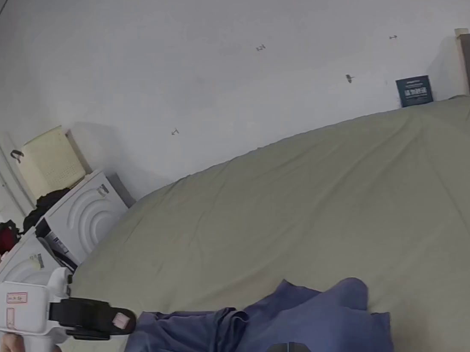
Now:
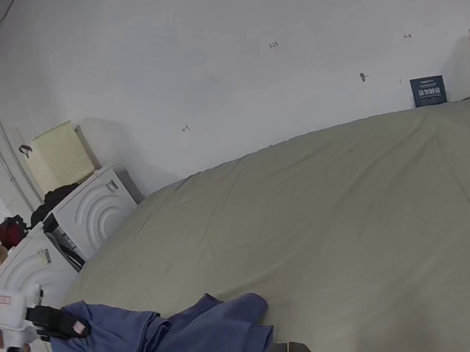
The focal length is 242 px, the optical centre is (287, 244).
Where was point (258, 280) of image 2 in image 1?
[247, 278]
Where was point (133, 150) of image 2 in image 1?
[123, 154]
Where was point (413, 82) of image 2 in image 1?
[399, 82]
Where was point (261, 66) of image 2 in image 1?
[249, 68]
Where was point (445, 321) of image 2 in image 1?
[428, 314]
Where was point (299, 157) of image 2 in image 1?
[287, 158]
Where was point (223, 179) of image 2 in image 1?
[212, 181]
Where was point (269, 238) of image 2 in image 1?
[257, 238]
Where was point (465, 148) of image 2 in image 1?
[449, 146]
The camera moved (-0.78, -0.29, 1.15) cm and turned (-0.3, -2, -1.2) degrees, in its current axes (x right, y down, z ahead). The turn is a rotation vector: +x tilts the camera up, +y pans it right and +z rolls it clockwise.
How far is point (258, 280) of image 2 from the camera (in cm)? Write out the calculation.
Match in image 1: (247, 278)
Lens distortion: small
With the camera's turn undone = (247, 278) rotated by (0.3, 2, 1.2) degrees = (255, 276)
Parallax in y = 276 - 280 = -4 px, too small to triangulate
Estimated depth ~ 42.0 cm
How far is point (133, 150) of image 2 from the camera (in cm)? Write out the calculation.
Match in image 1: (123, 154)
Lens distortion: too large to triangulate
Estimated depth ~ 134.9 cm
